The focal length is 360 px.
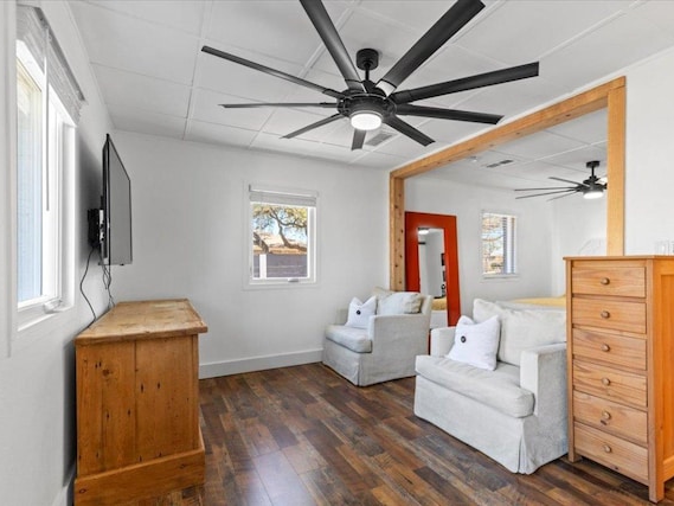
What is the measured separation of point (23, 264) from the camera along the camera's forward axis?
5.16 feet

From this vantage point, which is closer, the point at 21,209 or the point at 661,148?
the point at 21,209

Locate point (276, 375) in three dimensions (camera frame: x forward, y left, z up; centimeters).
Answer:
(411, 69, -139)

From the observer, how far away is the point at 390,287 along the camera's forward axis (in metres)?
5.04

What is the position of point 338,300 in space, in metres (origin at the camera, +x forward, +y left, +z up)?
(4.81, -0.02, -0.64)

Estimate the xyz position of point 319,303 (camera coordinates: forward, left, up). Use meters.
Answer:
(4.67, 0.23, -0.67)

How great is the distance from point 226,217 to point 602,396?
376 cm

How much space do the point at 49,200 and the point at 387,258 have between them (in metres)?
3.98

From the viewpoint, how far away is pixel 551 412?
2278 millimetres

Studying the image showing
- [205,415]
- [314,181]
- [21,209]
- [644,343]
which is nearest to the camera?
[21,209]

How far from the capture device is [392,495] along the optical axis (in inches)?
78.6

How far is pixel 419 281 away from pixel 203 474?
3887 millimetres

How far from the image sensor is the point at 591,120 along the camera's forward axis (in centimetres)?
330

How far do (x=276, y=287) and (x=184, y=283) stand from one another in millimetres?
1042

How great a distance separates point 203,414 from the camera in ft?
10.1

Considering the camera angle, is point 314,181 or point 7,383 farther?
point 314,181

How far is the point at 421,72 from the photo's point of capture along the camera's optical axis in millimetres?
2519

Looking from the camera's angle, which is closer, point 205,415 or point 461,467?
point 461,467

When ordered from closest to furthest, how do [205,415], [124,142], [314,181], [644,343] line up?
[644,343] < [205,415] < [124,142] < [314,181]

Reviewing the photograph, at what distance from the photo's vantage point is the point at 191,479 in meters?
2.13

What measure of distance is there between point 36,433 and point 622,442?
115 inches

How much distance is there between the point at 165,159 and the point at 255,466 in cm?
316

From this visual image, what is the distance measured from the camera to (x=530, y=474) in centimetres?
215
